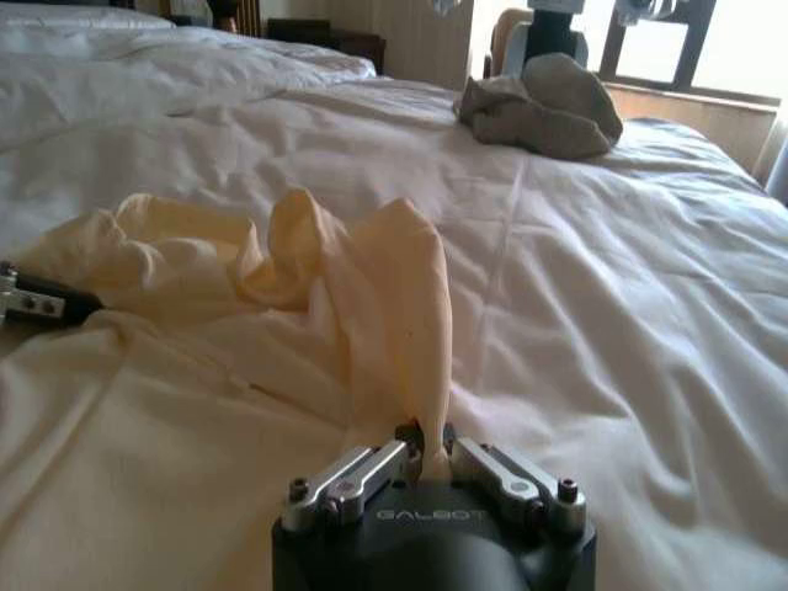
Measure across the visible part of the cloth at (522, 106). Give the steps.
Actual span ≈ 33.3 cm
Edge pixels: (456, 106), (613, 106)
Span in pixels = 613 - 456 = 157 px
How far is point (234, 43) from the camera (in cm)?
112.4
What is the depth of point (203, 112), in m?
0.704
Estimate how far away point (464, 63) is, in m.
2.911
